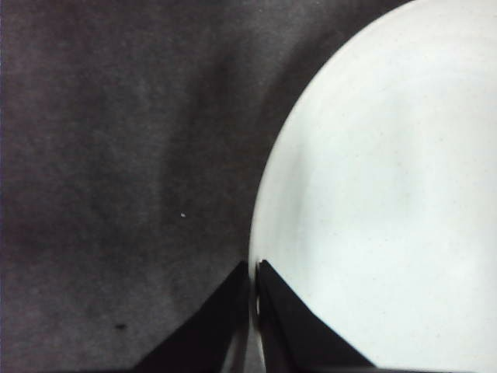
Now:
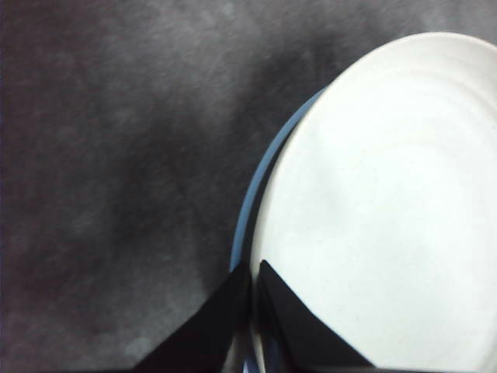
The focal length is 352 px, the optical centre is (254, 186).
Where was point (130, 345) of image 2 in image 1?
out of view
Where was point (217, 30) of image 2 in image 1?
out of view
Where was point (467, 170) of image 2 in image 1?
out of view
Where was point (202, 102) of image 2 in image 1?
out of view
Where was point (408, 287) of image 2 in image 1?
out of view
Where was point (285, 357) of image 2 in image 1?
on the gripper
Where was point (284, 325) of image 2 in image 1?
on the gripper
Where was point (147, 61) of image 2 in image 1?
out of view
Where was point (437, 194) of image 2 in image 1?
out of view
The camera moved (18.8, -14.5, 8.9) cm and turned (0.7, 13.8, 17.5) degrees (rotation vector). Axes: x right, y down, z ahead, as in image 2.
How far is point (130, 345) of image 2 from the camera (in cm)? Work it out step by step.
In image 1: out of view, so can't triangulate
Estimated depth ≈ 13.6 cm
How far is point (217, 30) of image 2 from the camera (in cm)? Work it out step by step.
In image 1: out of view, so can't triangulate
Estimated depth ≈ 16.2 cm
